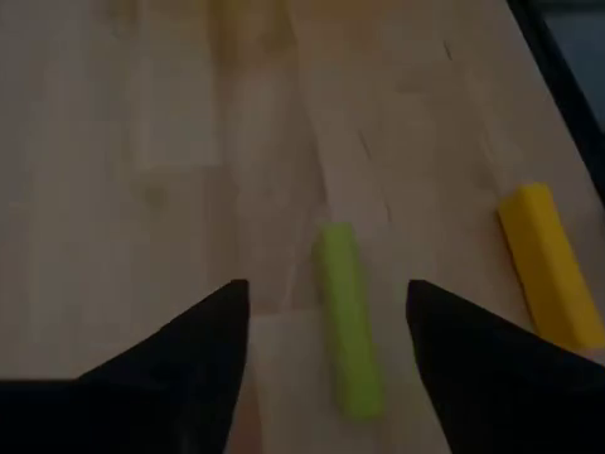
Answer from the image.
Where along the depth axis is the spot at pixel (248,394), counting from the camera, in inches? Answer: about 6.5 inches
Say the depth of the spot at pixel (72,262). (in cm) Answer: about 17.8 centimetres
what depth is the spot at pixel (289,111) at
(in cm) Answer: about 22.1 centimetres
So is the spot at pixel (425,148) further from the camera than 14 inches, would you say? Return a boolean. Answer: false
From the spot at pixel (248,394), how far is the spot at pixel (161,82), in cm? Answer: about 16.6 centimetres
